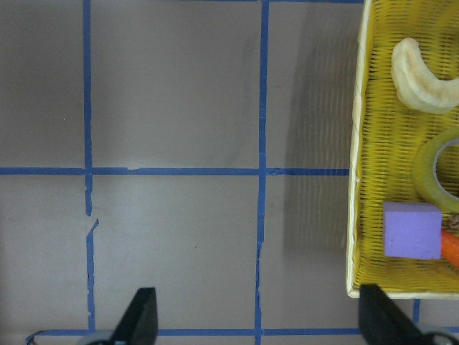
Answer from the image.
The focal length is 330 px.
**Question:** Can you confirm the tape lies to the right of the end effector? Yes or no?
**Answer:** yes

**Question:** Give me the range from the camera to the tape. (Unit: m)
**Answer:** 0.419

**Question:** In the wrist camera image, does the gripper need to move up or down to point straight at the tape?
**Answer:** up

